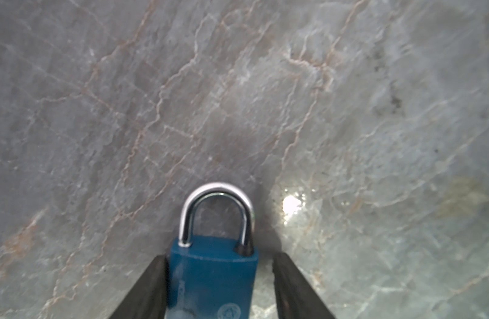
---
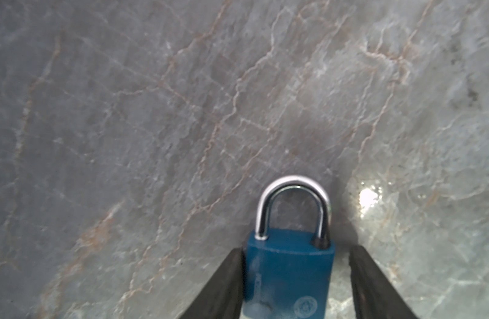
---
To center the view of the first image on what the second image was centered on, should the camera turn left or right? Left
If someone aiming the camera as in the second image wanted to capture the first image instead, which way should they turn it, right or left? Right
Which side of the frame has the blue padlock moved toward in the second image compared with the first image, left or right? Right
